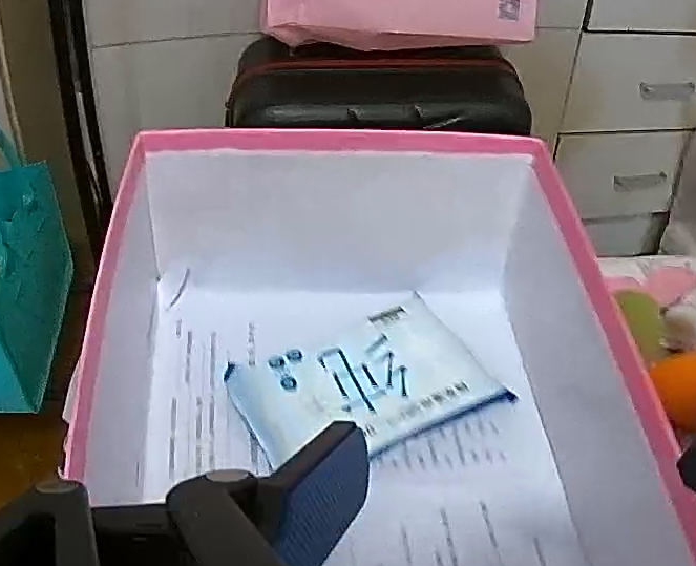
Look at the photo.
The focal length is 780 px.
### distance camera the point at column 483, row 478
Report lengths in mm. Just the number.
363

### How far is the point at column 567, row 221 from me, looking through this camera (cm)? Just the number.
35.0

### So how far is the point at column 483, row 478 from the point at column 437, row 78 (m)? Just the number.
0.632

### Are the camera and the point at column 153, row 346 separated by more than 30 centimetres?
Yes

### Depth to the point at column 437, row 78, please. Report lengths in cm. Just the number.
89.9

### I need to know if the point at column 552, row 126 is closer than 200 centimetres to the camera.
Yes

